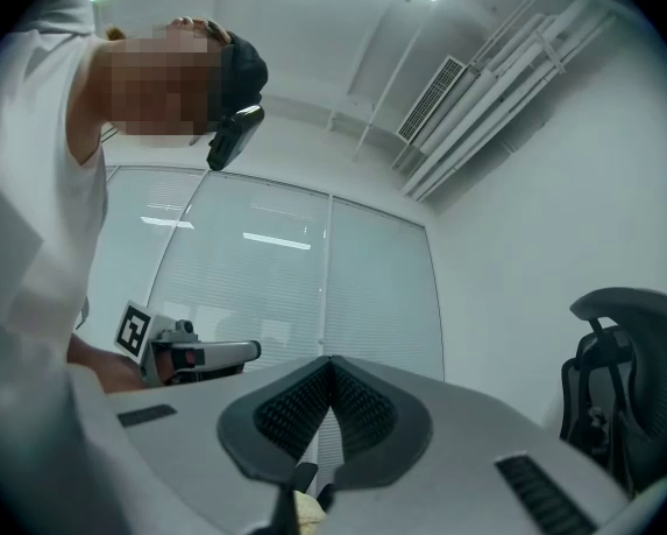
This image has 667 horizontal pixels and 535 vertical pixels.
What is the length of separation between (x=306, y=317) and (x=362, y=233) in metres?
0.83

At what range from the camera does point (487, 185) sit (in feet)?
4.34

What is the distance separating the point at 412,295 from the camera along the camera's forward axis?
1.39 metres

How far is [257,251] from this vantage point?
1.14m

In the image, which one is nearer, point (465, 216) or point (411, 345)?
point (411, 345)

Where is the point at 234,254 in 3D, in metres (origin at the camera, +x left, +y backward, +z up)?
(0.650, -1.074, 0.088)

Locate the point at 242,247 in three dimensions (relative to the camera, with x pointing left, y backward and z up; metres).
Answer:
(0.610, -1.111, 0.136)

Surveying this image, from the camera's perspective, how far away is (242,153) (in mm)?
1432

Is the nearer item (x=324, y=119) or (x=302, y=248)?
(x=302, y=248)

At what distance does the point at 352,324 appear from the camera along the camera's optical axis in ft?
3.71

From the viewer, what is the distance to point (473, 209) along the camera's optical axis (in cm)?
145.7

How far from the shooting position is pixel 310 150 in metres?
1.70

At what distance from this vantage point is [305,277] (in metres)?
1.16

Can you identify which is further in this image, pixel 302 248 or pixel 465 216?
pixel 465 216

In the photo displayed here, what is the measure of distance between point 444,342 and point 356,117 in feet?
8.03

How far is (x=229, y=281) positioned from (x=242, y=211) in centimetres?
54.8

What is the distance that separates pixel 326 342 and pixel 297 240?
0.72 m

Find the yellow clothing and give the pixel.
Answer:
[307, 516]
